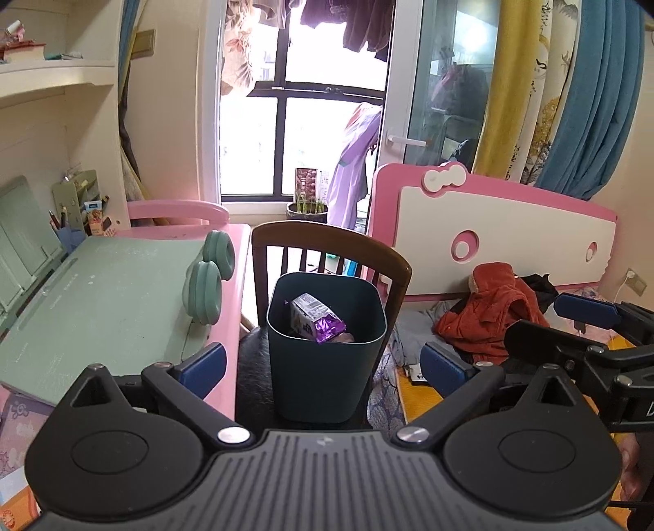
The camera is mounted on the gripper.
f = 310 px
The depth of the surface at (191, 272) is 368 millimetres.
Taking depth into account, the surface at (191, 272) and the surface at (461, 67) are 1095 millimetres apart.
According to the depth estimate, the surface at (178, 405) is 68 millimetres from the camera.
